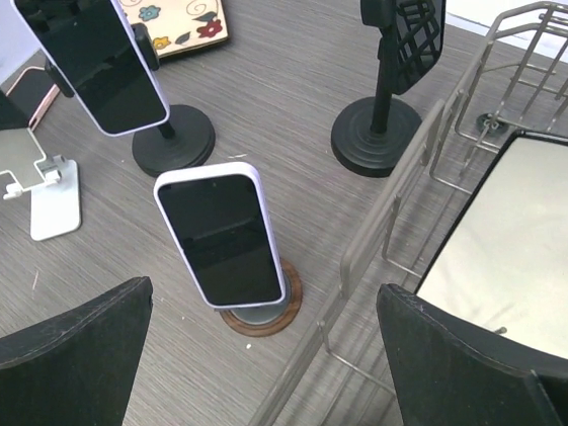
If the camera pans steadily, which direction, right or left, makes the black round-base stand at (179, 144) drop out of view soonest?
right
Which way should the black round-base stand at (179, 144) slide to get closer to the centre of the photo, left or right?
right
